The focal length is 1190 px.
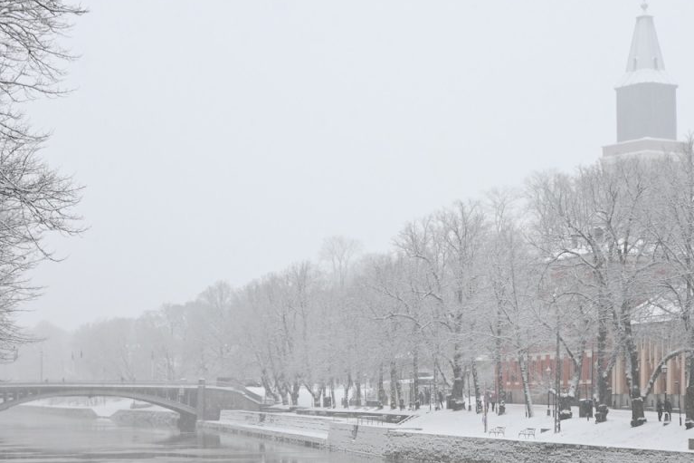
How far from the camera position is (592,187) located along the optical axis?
192 feet

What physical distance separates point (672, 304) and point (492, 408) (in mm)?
21157

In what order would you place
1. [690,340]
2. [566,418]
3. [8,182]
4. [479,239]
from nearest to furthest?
[8,182], [690,340], [566,418], [479,239]

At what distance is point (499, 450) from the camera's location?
56664 millimetres

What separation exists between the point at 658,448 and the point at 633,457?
1.06 m

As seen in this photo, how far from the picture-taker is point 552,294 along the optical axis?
197 feet

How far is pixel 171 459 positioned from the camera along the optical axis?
7206cm

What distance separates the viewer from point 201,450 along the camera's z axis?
264ft

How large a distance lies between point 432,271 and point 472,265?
2.52 meters

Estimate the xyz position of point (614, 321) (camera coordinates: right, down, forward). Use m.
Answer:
(12.46, 4.17, 54.72)

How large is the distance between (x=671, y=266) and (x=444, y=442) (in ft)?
55.0

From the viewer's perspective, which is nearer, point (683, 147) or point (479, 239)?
point (683, 147)

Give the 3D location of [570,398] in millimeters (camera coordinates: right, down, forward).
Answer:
(12102, 9020, 63836)

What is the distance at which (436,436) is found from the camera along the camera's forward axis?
207 feet

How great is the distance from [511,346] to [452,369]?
9.52 meters

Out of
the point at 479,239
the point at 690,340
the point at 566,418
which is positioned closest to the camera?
the point at 690,340

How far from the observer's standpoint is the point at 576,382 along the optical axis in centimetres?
6182

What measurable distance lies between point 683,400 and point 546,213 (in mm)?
12346

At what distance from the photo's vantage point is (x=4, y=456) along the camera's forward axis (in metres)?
74.2

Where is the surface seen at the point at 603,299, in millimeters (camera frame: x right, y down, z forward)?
(11829, 3128, 54155)

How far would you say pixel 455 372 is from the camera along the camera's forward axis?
72.4 metres

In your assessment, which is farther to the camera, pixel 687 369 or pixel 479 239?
pixel 479 239

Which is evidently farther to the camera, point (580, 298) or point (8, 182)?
point (580, 298)
